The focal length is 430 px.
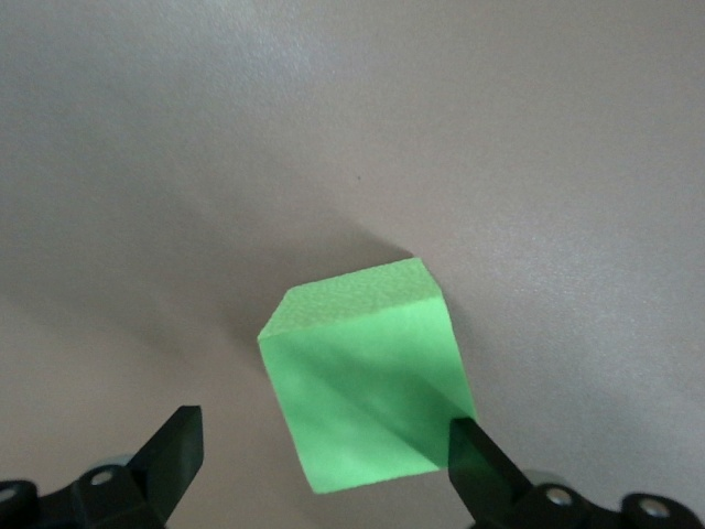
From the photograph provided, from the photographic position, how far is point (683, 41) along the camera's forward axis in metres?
0.167

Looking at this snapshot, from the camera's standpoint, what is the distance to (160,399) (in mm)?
206

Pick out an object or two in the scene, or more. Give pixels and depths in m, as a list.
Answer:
- green block [364,376]: 0.133 m

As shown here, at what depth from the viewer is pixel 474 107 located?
0.176 meters

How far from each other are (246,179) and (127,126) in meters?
0.057

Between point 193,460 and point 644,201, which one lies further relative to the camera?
point 644,201

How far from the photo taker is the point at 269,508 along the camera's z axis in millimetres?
214

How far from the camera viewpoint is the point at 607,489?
0.664ft

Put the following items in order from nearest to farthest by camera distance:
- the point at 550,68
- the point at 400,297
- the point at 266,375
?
the point at 400,297, the point at 550,68, the point at 266,375

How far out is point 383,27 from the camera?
0.172 m

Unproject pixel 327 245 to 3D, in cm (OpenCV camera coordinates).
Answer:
(-1.2, -1.1, 18.9)

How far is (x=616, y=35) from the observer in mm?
168

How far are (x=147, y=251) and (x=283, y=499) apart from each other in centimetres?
13.8

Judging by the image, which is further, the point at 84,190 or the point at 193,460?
the point at 84,190

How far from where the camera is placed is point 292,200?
0.611 feet

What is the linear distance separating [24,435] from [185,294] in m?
0.116

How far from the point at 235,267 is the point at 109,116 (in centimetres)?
8.4

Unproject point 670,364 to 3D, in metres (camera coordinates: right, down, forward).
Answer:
(0.141, 0.043, 0.190)
